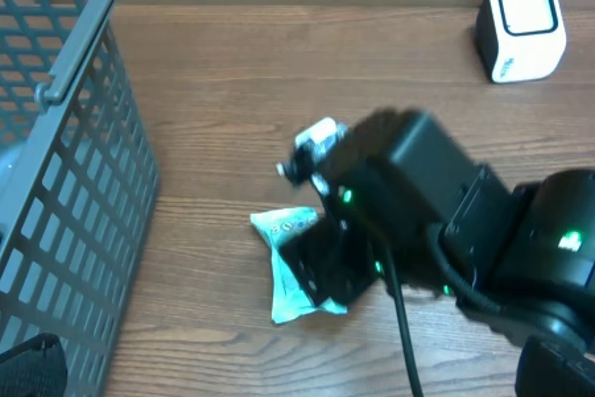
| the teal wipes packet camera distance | 507 mm. |
